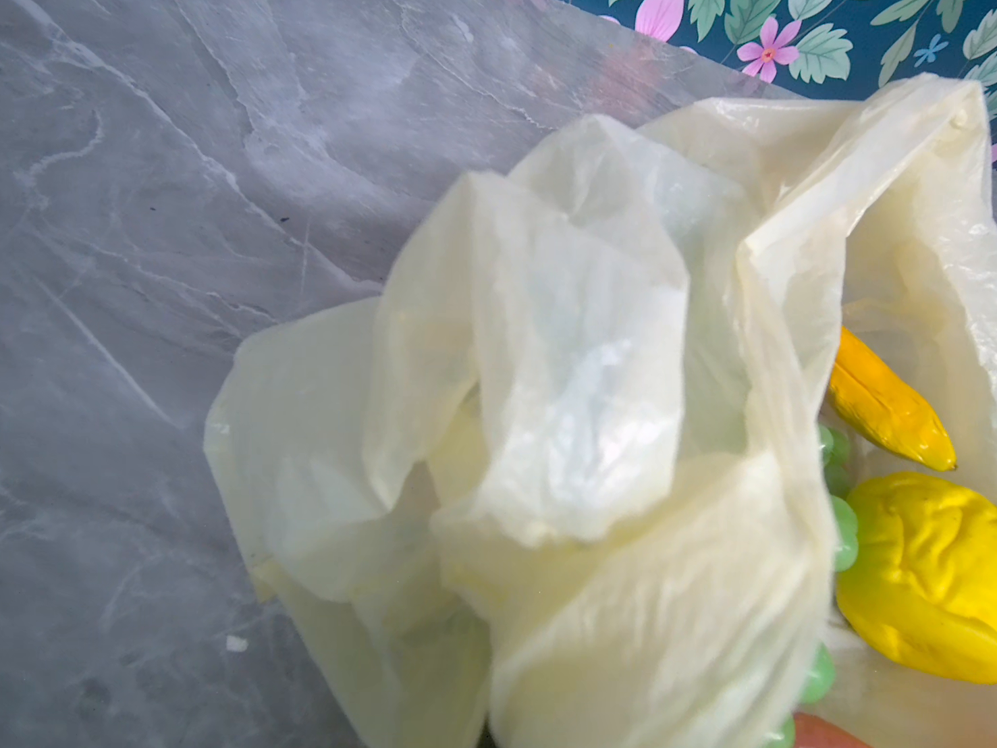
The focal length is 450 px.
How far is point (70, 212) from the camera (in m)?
0.16
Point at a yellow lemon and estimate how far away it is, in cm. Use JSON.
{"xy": [933, 594], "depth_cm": 16.0}
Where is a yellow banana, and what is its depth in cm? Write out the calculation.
Position in the image: (879, 406)
Endpoints: (863, 435), (909, 386)
Size in the image = √((909 - 863)² + (435 - 386)²) = 67 px
Real size ≈ 2.8 cm
Depth = focal length × real size / size in the image = 450 × 2.8 / 67 = 18.8 cm
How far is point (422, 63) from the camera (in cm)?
26.5
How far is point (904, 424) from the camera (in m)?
0.18
